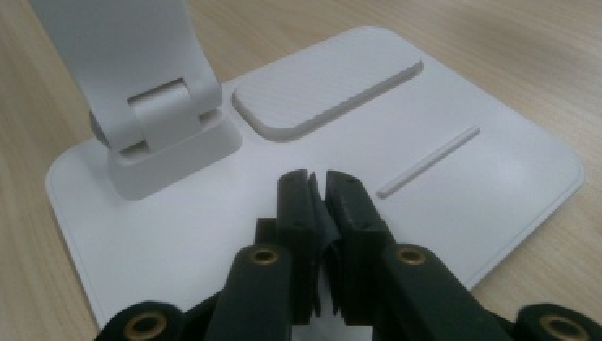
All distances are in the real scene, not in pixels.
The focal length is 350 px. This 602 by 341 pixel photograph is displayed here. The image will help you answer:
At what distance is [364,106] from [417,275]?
0.095 meters

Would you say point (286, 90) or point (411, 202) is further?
point (286, 90)

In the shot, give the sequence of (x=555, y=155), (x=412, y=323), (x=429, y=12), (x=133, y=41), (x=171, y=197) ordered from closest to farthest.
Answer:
1. (x=412, y=323)
2. (x=133, y=41)
3. (x=171, y=197)
4. (x=555, y=155)
5. (x=429, y=12)

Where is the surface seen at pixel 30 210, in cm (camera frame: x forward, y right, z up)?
(13.0, -10.5, -1.5)

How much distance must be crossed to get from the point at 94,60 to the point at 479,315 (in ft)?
0.340

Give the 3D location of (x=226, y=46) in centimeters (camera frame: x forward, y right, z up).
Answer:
(20.6, -4.4, 7.3)

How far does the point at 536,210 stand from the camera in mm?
121

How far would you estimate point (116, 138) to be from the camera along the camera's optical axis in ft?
0.326

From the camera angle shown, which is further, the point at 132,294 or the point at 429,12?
the point at 429,12

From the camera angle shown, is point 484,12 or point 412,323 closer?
point 412,323

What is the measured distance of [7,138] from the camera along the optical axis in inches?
6.06

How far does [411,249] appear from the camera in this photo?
71 mm

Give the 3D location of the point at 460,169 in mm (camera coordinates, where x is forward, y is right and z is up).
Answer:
(129, 57, 0)

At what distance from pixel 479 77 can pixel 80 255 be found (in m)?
0.200

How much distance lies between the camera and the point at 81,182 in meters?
0.117

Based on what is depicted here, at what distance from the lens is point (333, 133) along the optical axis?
0.447ft

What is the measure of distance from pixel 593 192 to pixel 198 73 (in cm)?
15.7

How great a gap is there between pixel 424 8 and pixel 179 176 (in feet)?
0.675

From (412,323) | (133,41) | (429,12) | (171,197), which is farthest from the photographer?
(429,12)

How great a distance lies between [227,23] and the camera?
0.223 metres

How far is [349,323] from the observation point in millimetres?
74

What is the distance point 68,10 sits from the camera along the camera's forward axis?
3.31 inches

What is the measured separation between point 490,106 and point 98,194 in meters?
0.156
